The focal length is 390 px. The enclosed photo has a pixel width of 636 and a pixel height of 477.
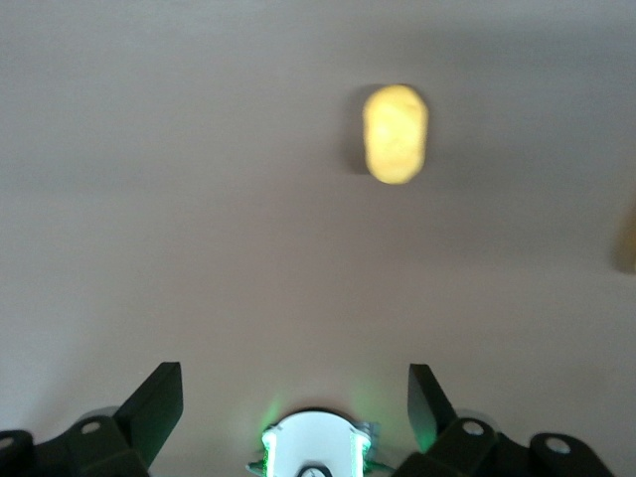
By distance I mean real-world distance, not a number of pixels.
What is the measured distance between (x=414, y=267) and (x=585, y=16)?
0.964ft

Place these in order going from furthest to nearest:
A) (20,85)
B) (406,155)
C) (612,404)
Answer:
(612,404), (20,85), (406,155)

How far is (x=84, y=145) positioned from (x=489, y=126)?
0.422 metres

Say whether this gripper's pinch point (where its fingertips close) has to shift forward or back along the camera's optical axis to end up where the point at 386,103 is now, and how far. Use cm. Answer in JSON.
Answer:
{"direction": "forward", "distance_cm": 16.5}

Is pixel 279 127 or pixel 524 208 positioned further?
pixel 524 208

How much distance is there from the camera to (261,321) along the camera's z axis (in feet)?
1.716

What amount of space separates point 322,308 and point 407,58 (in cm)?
31.0

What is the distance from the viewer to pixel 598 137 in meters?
0.395

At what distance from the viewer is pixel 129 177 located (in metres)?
0.422

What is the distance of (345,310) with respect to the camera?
1.672 ft

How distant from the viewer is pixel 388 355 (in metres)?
0.549

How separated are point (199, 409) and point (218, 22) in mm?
557

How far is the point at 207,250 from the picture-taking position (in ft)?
1.536

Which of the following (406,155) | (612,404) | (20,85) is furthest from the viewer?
(612,404)

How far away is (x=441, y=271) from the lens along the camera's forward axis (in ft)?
1.564

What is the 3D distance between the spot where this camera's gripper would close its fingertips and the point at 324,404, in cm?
48.4

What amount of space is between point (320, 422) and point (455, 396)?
21.6cm

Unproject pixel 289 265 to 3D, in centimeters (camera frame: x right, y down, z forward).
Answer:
(-3.9, 2.8, 47.6)

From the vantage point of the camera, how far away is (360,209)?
0.436 m

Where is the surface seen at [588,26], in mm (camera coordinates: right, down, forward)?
(241, -195, 345)

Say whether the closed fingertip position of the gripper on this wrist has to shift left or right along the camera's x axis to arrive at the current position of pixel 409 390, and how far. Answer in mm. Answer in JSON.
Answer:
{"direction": "right", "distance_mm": 45}

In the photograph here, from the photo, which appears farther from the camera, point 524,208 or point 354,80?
point 524,208

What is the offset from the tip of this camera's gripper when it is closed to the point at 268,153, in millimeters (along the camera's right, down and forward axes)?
(-45, -156, 241)

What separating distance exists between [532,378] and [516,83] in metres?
0.425

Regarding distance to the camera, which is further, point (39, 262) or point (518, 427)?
point (518, 427)

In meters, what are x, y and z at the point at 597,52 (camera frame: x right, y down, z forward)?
(0.257, -0.177, 0.355)

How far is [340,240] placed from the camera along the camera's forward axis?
1.501 feet
